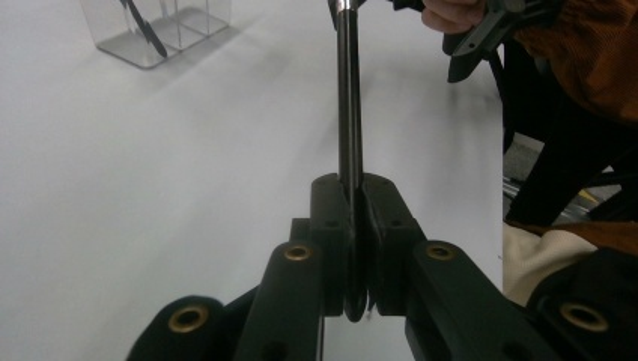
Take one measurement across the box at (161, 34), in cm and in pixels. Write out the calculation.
True size ≈ 10.9 cm
Endpoints: (91, 34), (215, 34)
Size in pixels = 215 − 91 = 124 px
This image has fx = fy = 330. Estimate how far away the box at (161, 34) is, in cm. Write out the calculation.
Distance from the camera = focal length × true size ÷ size in pixels = 330 × 10.9 ÷ 124 = 29.0 cm
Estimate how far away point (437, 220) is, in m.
0.236
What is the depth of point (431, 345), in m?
0.066
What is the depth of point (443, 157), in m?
0.287
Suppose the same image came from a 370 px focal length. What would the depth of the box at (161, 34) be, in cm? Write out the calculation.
Distance from the camera = focal length × true size ÷ size in pixels = 370 × 10.9 ÷ 124 = 32.5 cm
